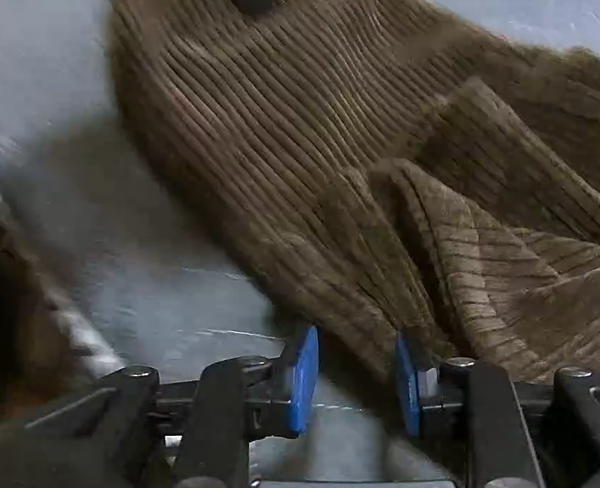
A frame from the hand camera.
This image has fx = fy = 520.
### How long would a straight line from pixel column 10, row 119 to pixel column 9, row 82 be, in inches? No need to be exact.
2 in

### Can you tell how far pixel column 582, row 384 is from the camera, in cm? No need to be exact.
8 cm

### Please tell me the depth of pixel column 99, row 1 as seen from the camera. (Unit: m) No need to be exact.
0.45 m

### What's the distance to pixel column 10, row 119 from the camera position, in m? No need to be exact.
0.35 m

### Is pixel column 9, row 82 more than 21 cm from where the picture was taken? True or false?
True

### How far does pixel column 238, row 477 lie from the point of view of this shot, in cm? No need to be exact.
7 cm

